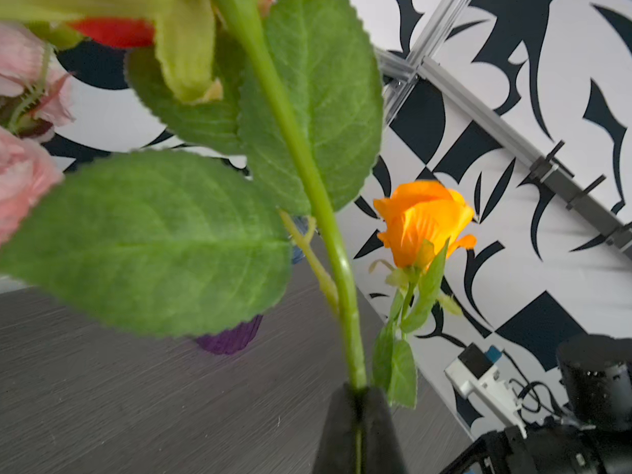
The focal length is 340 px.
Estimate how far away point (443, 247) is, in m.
0.224
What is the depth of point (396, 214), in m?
0.242
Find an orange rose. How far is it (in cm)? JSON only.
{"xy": [426, 212], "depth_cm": 23.4}
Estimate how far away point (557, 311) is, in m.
0.635
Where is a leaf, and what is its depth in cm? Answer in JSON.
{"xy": [314, 29], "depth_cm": 7.4}
